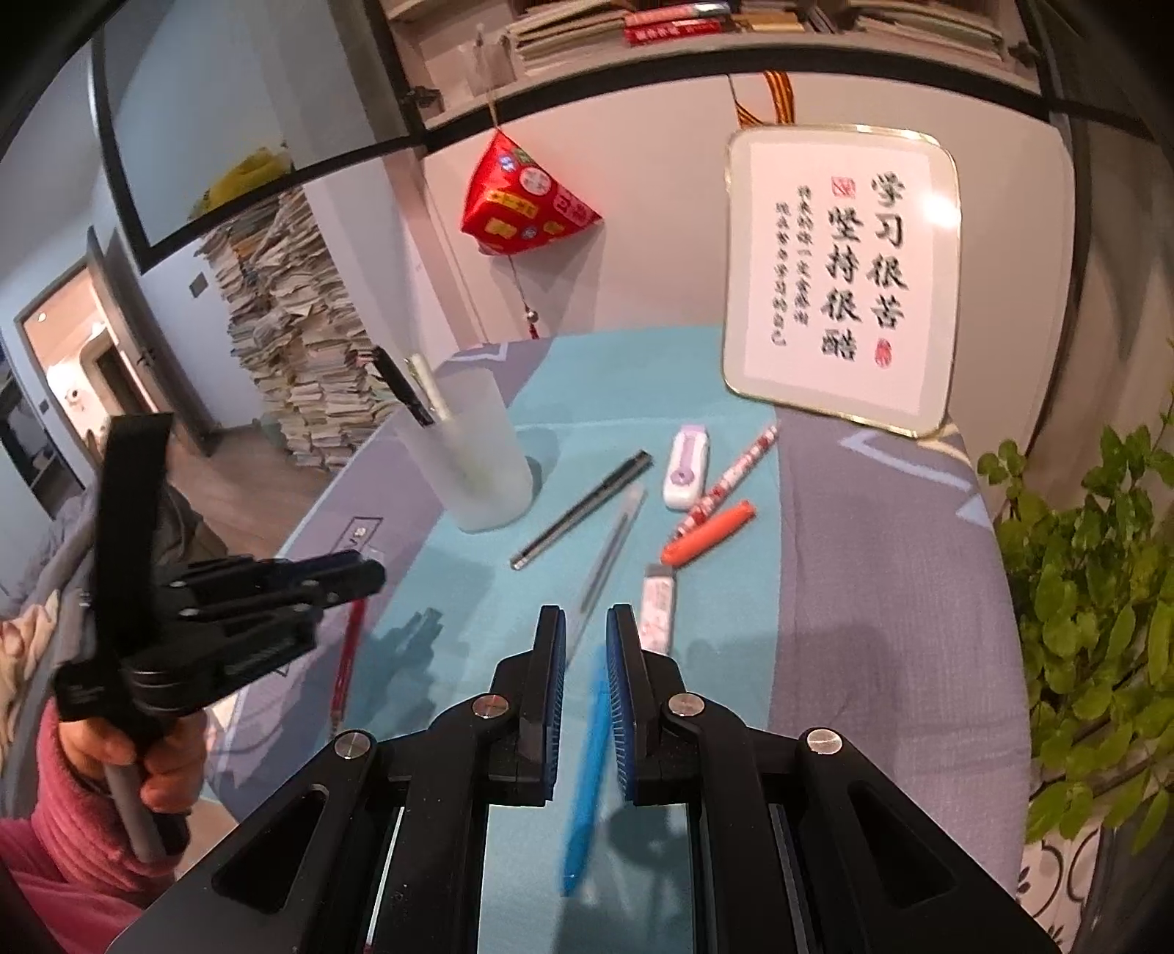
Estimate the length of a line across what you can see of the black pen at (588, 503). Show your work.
Physical size ≈ 12.5 cm
Opposite edges: (511, 566), (649, 455)
Size in pixels = √((649 - 511)² + (566 - 455)²) = 177 px
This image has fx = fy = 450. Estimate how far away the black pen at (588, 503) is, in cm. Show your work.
Depth = focal length · physical size / size in pixels = 450 · 12.5 / 177 = 31.8 cm
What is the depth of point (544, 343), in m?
0.54
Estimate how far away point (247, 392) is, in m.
2.05
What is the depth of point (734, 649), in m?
0.21
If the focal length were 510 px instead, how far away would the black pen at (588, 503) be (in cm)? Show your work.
Depth = focal length · physical size / size in pixels = 510 · 12.5 / 177 = 36.0 cm
